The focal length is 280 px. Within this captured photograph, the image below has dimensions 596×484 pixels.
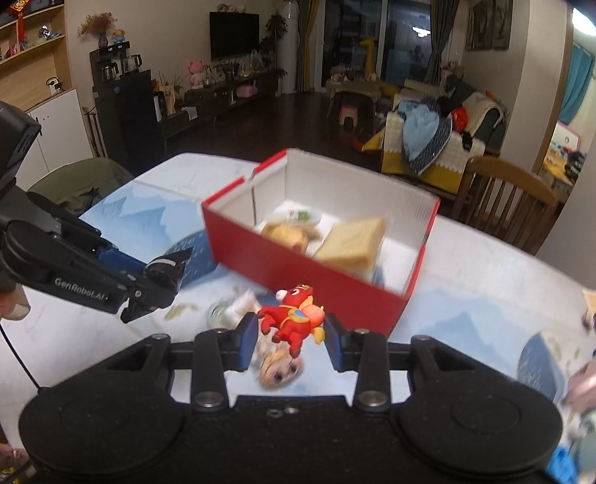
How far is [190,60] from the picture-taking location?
2506 millimetres

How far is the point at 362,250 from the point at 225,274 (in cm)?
20.6

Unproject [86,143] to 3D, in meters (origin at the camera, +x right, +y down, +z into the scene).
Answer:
(-1.592, -0.845, 1.564)

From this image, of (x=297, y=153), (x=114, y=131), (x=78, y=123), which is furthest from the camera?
(x=114, y=131)

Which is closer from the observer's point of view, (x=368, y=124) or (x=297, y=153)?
(x=297, y=153)

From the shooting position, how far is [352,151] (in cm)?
248.3

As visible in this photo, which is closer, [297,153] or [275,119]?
[297,153]

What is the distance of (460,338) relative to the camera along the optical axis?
0.329 m

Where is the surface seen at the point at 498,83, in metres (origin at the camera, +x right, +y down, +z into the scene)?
(1.650, -1.376, 1.445)

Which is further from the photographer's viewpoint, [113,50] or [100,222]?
[113,50]

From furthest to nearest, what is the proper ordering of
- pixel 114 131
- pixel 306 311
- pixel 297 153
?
1. pixel 114 131
2. pixel 297 153
3. pixel 306 311

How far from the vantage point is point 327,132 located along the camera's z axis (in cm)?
283.8

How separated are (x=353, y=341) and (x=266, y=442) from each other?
66mm

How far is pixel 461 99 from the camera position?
6.479 feet

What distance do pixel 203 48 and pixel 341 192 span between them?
3416mm

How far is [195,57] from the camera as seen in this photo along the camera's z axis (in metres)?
2.545

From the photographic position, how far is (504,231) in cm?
96.7

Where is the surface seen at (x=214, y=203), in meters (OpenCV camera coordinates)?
(-0.110, -0.069, 0.370)

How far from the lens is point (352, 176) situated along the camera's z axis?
1.445 feet

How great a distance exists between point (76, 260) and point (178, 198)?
47.2cm

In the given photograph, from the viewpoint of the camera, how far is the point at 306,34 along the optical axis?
139.01 inches

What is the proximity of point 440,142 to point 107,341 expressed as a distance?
1.864m

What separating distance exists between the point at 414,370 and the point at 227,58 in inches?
161.17
